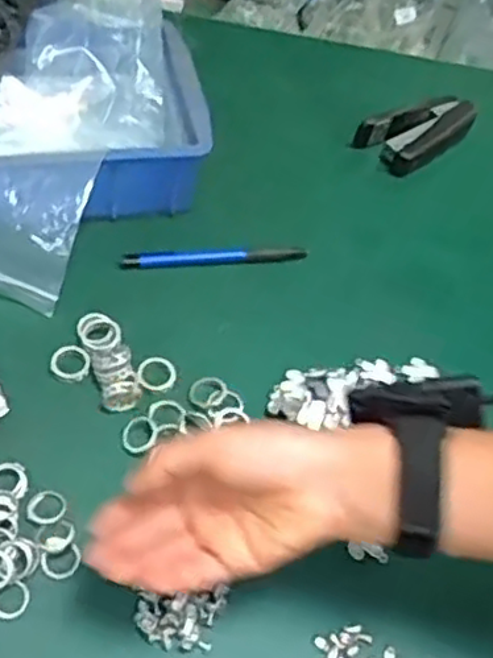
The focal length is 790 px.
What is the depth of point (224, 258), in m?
0.60
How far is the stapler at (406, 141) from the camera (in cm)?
71.1
